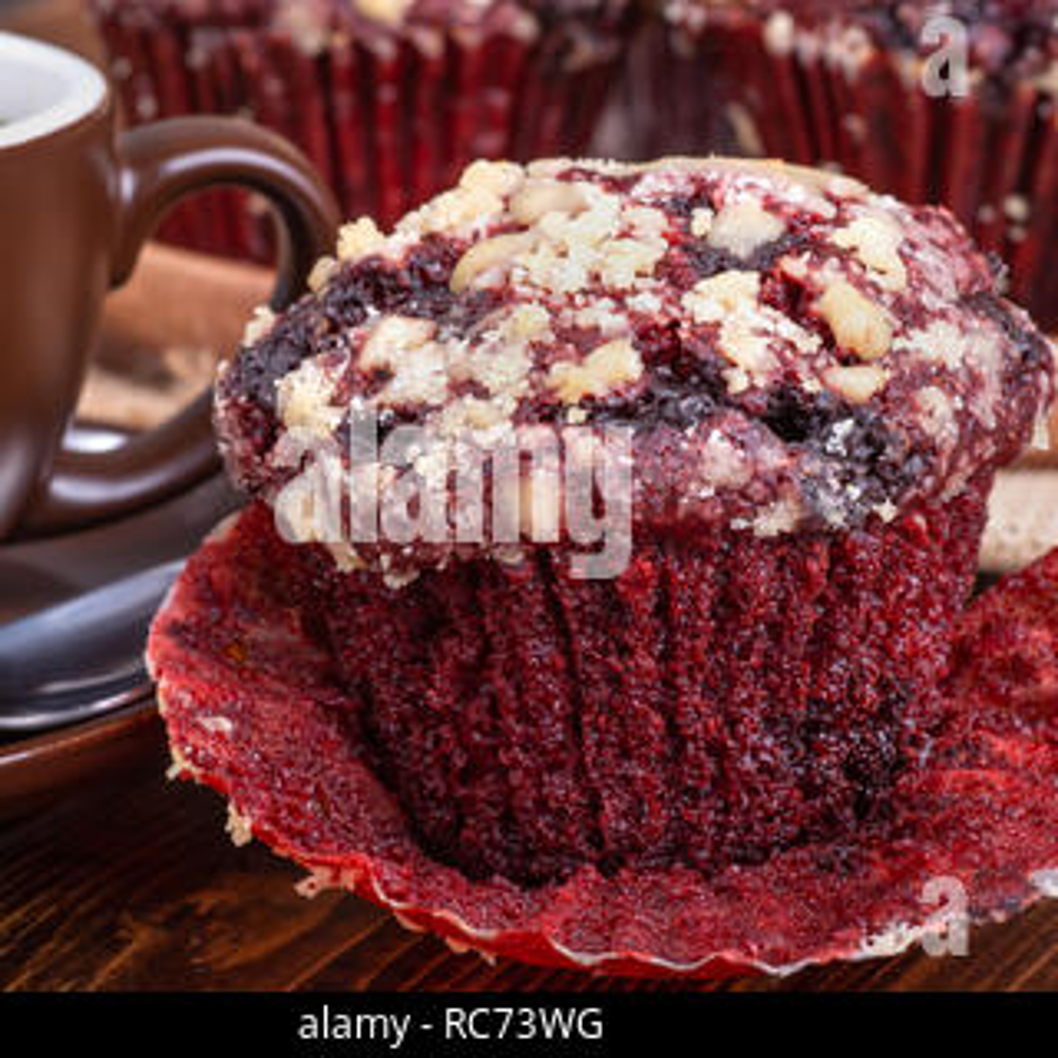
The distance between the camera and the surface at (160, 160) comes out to 0.318m.
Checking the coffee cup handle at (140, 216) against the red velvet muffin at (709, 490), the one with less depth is the red velvet muffin.
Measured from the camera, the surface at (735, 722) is 0.269m away.
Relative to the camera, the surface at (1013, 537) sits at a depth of 0.361m.
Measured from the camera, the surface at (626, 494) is 0.249m away.
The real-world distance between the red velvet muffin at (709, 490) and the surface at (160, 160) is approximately 0.093m.
